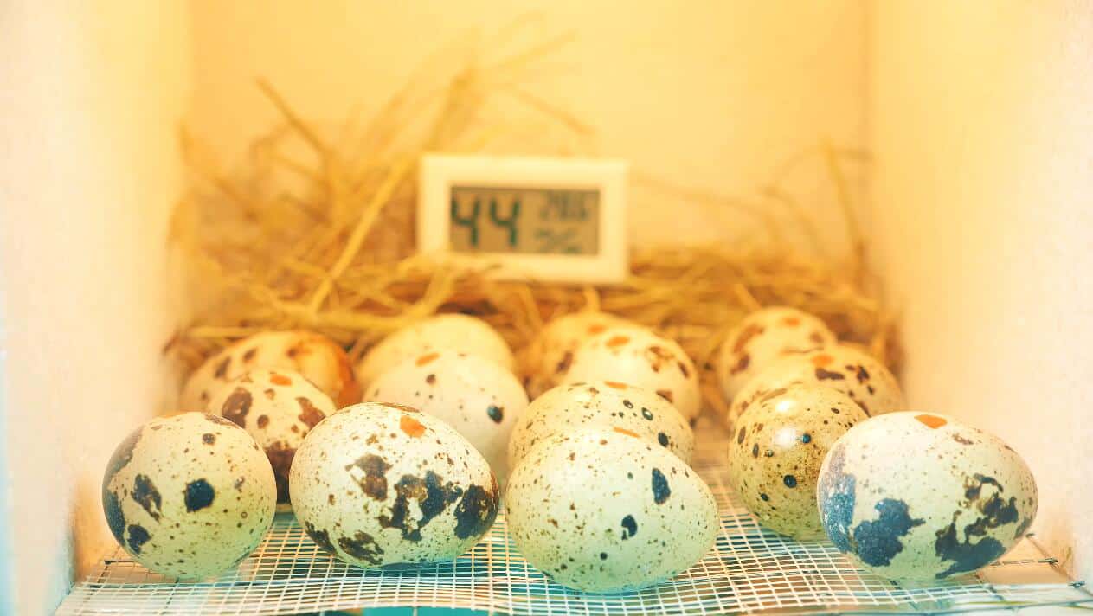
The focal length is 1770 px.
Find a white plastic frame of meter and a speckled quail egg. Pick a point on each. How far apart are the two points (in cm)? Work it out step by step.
White plastic frame of meter: pixel (527, 215), depth ≈ 39.3 cm
Speckled quail egg: pixel (923, 495), depth ≈ 26.6 cm
Gap in the image plane ≈ 7.8 cm
Depth gap = 39.3 - 26.6 = 12.7 cm
Straight-line distance = √(gap in the image plane² + depth gap²) = √(7.8² + 12.7²) = 14.9 cm
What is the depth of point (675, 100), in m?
0.406
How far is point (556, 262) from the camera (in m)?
0.394
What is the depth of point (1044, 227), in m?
0.293
